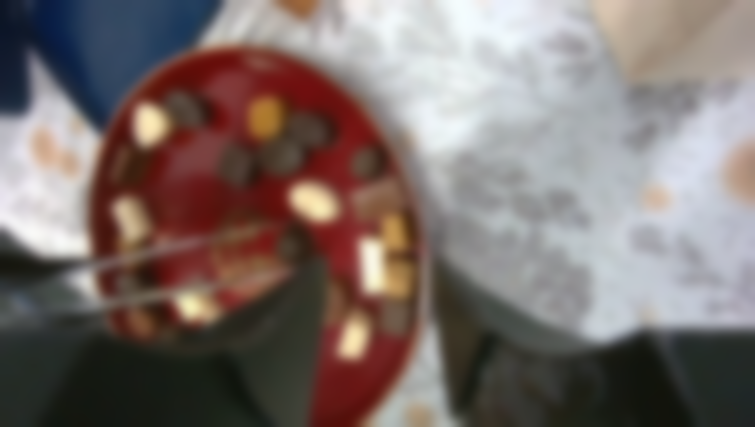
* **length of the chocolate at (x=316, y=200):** 1.5 in
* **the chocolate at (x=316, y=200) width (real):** 1.1 in
